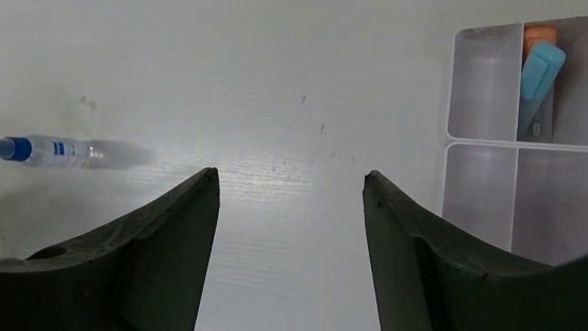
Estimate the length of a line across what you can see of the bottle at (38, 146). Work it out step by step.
True size ≈ 3.1 cm
Opposite edges: (38, 135), (38, 166)
Size in pixels = 166 - 135 = 31 px
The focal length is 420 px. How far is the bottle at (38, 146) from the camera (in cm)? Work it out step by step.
Depth = focal length × true size / size in pixels = 420 × 3.1 / 31 = 42.0 cm
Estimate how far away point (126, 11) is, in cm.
49.7
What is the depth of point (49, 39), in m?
0.514
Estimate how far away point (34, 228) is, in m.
0.483
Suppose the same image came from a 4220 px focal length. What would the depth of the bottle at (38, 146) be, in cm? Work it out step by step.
Depth = focal length × true size / size in pixels = 4220 × 3.1 / 31 = 422.0 cm
